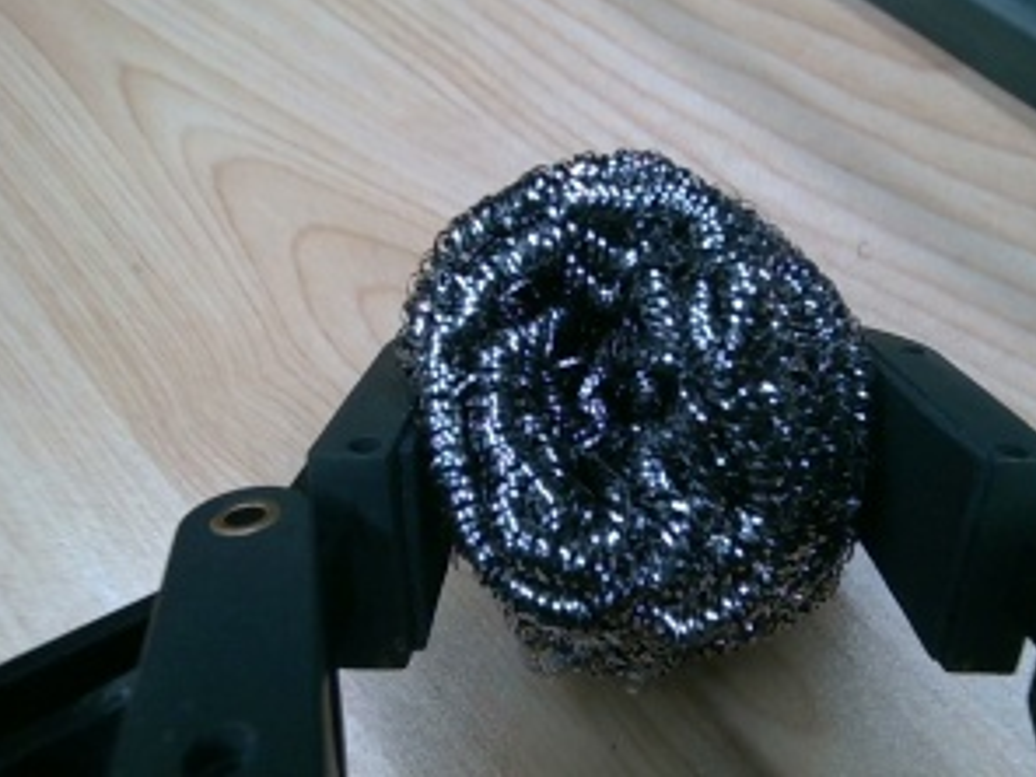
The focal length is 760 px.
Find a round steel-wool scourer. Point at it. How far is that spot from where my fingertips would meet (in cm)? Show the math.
Where the fingertips would meet: pixel (650, 401), depth ≈ 11.2 cm
Round steel-wool scourer: pixel (635, 348), depth ≈ 8.2 cm
Ahead = object depth - fingertip depth = 8.2 - 11.2 = -3.0 cm
Right of the fingertips ≈ -0.4 cm
Down from the fingertips ≈ -0.7 cm
Straight-line distance = √(ahead² + right² + down²) = √((-3.0)² + (-0.4)² + (-0.7)²) = 3.1 cm
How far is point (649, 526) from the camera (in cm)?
7.6
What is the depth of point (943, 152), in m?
0.151
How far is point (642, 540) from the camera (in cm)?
7.5
